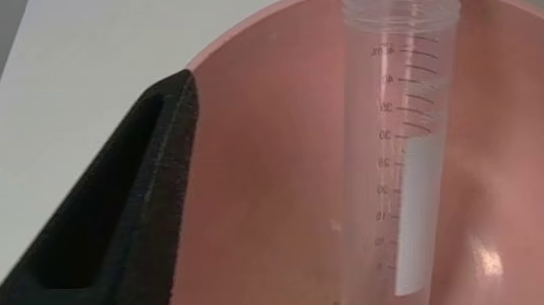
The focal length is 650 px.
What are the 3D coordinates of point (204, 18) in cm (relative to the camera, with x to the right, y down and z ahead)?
(-2.8, -5.8, 27.9)

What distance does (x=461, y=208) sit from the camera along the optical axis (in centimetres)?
21.9

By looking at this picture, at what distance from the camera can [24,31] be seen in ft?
0.971

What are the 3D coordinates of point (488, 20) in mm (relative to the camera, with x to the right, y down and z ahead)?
(63, -38, 179)

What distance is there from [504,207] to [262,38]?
0.098 meters

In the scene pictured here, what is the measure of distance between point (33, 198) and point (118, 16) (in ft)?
0.279

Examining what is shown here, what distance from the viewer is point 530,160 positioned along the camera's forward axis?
0.650ft

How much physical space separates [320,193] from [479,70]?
0.071 m

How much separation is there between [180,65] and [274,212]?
0.085 metres

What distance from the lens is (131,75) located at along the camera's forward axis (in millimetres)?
278

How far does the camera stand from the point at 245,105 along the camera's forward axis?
0.671 feet

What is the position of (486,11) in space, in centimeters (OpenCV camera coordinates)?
(6.2, -4.0, 17.7)

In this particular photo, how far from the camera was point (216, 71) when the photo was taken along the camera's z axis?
189mm

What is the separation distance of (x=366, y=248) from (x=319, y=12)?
0.076m

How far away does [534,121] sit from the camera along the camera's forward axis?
190 mm

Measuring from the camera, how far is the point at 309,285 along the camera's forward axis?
0.735 feet

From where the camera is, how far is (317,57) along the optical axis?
0.202 m
